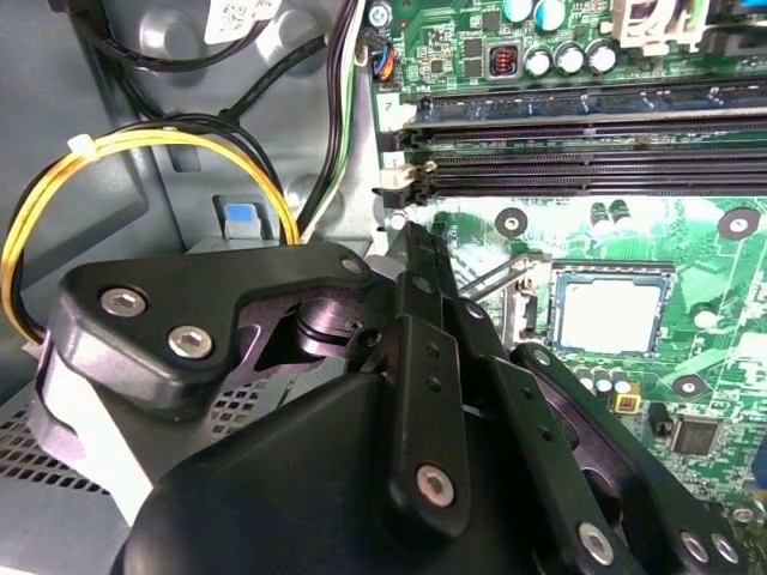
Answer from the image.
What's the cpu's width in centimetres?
3.9
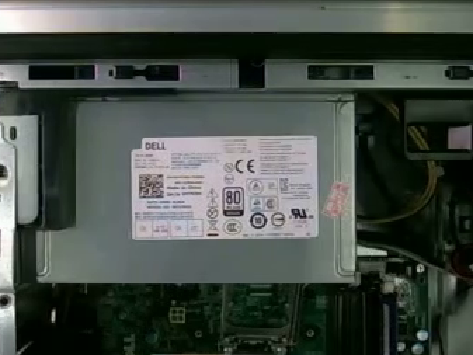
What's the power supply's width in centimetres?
7.7
